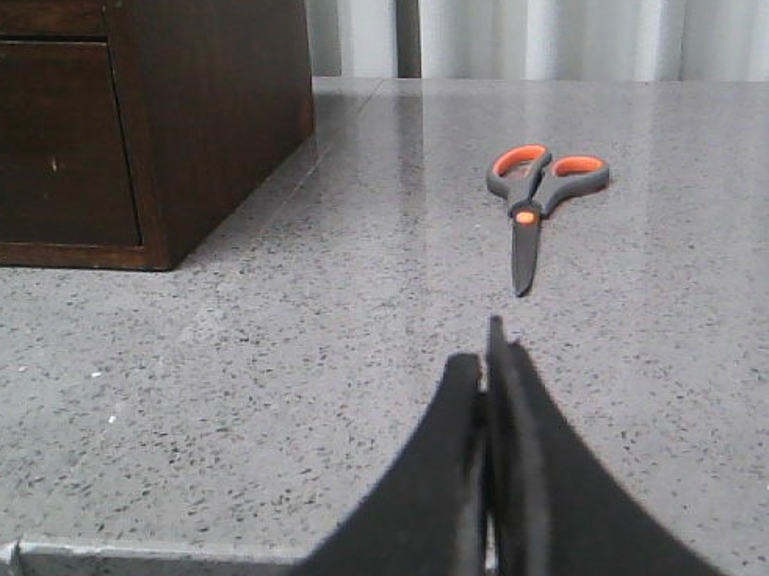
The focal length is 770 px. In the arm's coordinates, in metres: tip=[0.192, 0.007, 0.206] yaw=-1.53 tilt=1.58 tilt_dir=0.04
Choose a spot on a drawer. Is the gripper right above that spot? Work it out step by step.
Drawer: at (55, 183)
Spot straight below the gripper: below the picture
Gap right in the picture ≈ -0.207 m
Gap up in the picture ≈ 0.247 m
Picture right, in the arm's axes = (cos(yaw), sin(yaw)) = (cos(-1.53), sin(-1.53)) = (0.041, -0.999)
Picture up, in the arm's axes = (-sin(yaw), cos(yaw)) = (0.999, 0.041)
Move = gap right × picture right + gap up × picture up = -0.207 × (0.041, -0.999) + 0.247 × (0.999, 0.041) = (0.238, 0.217) m
New position = tip + move = (0.192, 0.007) + (0.238, 0.217) = (0.430, 0.224) m
Distance to move = √(0.238² + 0.217²) = 0.322 m
Lined up (within 0.02 m)? 0.322 ≥ 0.02, so no
